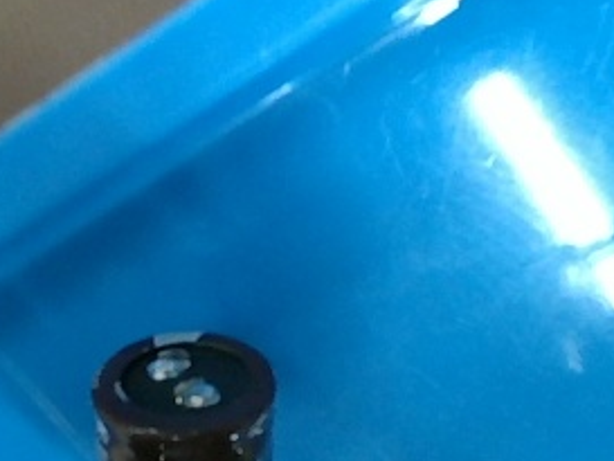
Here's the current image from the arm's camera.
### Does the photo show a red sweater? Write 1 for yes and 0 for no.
0

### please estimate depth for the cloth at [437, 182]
No cloth in view.

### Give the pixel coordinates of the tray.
[597, 248]

